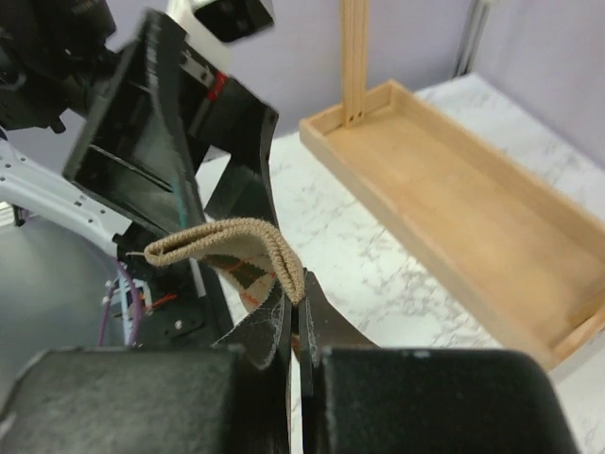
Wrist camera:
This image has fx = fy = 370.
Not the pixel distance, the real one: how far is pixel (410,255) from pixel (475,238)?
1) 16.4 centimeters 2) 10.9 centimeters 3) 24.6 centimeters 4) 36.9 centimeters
2
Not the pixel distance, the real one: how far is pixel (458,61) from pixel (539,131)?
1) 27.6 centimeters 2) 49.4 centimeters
1
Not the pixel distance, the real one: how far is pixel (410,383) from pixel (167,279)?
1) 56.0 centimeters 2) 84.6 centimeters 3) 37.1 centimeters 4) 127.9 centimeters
1
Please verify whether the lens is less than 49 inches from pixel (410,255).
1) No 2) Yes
2
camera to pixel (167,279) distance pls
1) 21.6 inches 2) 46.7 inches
1
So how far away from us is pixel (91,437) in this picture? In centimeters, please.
3.0 centimeters
